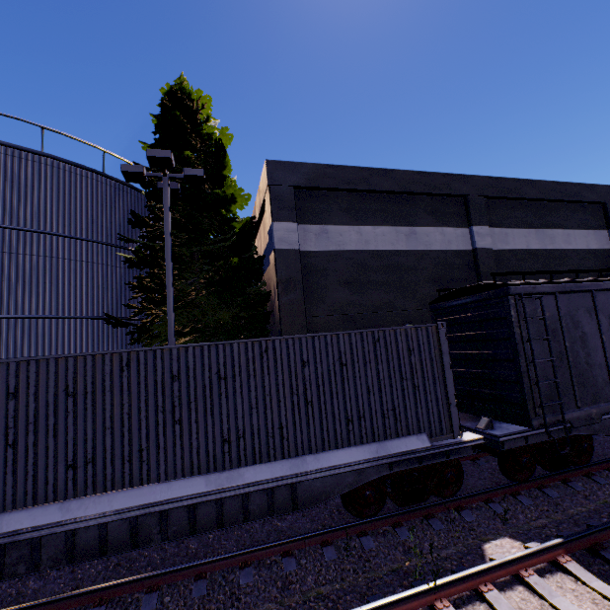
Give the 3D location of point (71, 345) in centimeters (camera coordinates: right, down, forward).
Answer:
(-855, 150, 1165)

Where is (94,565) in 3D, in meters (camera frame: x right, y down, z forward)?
(-4.14, 5.11, 6.23)

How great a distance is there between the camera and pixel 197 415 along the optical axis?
5.93 m

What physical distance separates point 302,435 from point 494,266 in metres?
12.2

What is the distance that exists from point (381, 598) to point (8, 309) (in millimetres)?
13185

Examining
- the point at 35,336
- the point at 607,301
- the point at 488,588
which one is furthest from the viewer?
the point at 35,336

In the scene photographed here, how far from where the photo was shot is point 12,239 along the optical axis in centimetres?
1094

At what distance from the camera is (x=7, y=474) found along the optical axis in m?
5.08

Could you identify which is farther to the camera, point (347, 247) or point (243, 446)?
point (347, 247)

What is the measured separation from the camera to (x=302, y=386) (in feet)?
21.4

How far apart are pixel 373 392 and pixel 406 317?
21.5 feet

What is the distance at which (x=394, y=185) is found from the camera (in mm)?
13220

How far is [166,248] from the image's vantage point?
990 centimetres

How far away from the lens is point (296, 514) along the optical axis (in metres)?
7.38

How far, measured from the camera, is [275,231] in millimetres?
11593

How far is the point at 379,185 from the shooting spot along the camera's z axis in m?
13.0

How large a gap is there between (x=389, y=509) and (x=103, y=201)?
15080 mm

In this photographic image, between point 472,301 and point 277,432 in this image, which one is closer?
point 277,432

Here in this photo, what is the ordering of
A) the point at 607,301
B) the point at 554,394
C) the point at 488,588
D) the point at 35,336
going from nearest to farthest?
the point at 488,588 < the point at 554,394 < the point at 607,301 < the point at 35,336

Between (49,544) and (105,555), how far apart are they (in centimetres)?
84

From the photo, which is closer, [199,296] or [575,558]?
[575,558]

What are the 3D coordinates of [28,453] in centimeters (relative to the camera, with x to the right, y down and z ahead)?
(-452, 243, 519)

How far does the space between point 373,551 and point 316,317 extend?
7.20m
